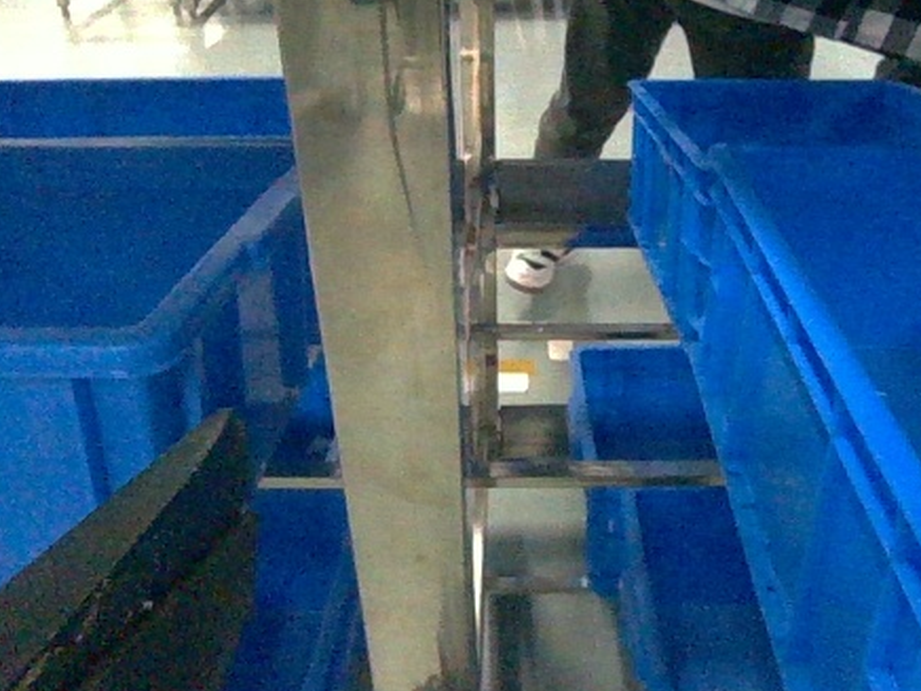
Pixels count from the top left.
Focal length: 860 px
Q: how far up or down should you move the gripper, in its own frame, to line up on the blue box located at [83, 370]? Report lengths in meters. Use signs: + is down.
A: 0.15
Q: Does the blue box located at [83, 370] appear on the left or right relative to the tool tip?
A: left
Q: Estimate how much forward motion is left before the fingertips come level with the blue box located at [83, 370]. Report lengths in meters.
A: 0.19
